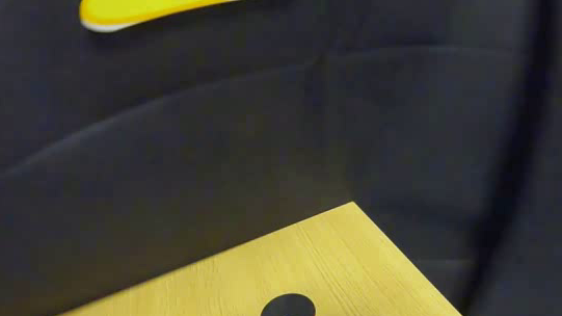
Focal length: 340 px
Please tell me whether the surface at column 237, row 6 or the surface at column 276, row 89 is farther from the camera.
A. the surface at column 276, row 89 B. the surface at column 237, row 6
A.
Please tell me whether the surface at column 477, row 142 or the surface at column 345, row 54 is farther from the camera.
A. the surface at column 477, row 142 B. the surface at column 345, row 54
A.
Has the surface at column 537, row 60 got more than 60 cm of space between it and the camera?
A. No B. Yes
A.
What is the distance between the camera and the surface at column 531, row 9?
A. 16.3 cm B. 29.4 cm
B.
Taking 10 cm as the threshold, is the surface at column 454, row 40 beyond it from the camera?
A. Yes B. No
A.
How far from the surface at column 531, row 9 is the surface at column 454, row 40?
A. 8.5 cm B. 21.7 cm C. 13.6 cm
C.
